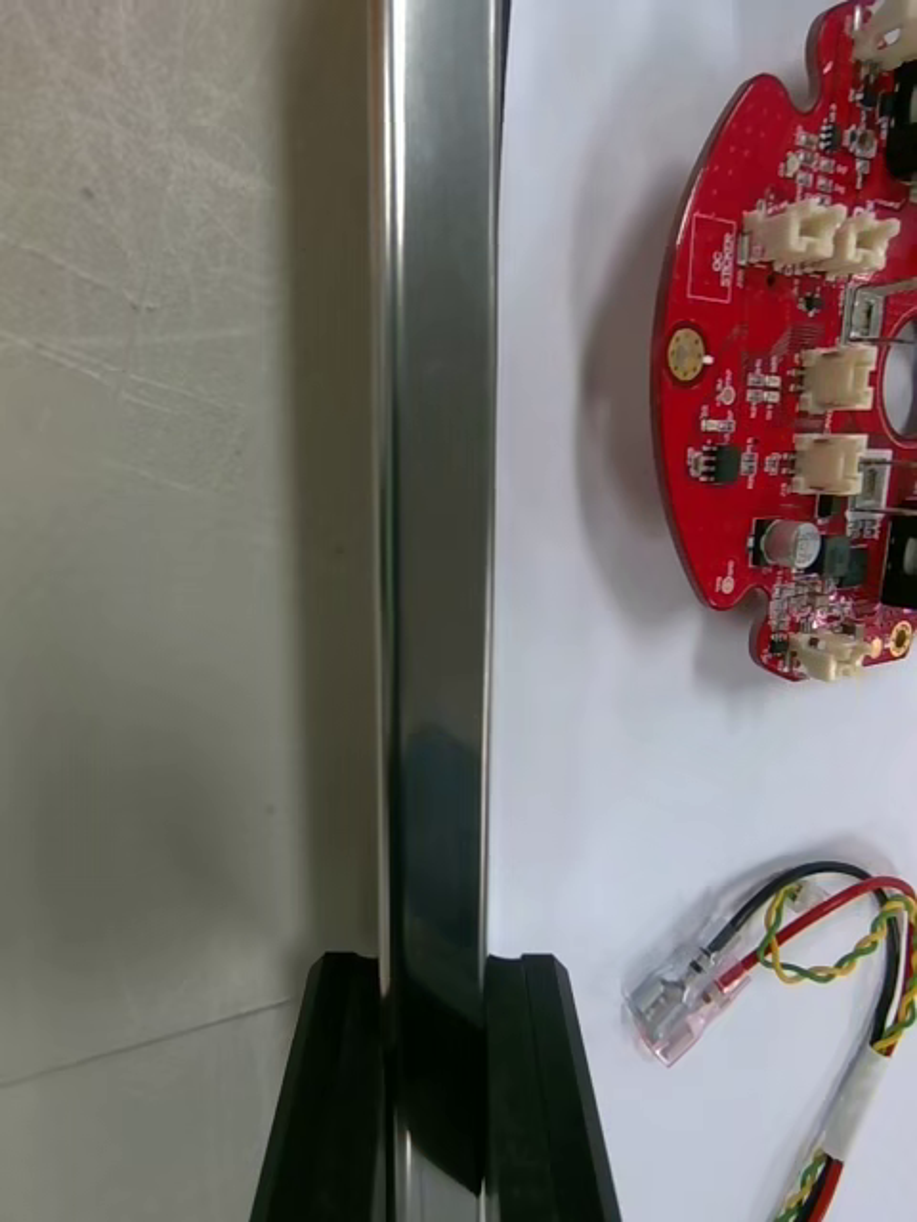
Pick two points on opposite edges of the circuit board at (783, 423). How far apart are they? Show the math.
Actual size: about 8.7 cm
Edge pixels: (783, 84), (783, 678)
Apparent size = 678 - 84 = 594 px
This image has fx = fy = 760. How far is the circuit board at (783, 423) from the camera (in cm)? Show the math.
Depth = focal length * actual size / apparent size = 760 * 8.7 / 594 = 11.1 cm
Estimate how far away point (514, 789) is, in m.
0.118
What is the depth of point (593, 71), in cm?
10.6
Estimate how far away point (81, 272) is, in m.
0.083
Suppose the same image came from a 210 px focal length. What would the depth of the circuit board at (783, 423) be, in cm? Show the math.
Depth = focal length * actual size / apparent size = 210 * 8.7 / 594 = 3.1 cm
